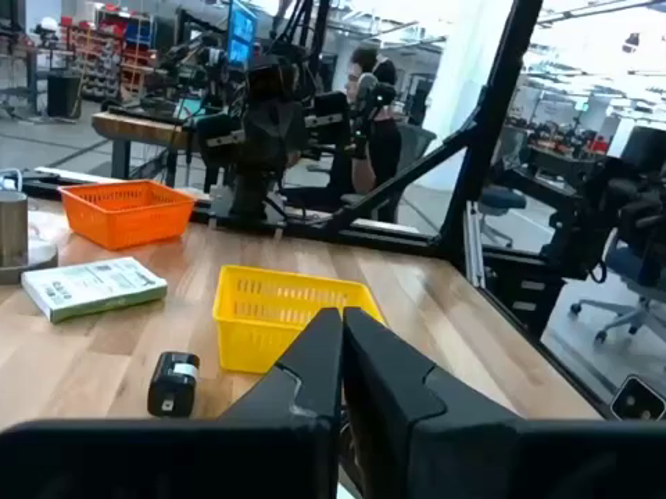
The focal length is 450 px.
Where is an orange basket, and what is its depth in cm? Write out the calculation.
Pixel: (125, 214)
Endpoints: (68, 220), (191, 208)
Span in pixels = sqrt((191 - 68)^2 + (220 - 208)^2) = 124 px
Actual span: about 16.5 cm
Distance = focal length * actual span / span in pixels = 450 * 16.5 / 124 = 59.9 cm
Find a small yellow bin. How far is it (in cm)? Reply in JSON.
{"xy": [269, 302], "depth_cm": 48.7}
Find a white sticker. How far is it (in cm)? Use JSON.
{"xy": [183, 368], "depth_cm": 34.1}
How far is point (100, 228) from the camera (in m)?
0.58
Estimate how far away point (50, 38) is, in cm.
415.1
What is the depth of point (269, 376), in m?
0.07
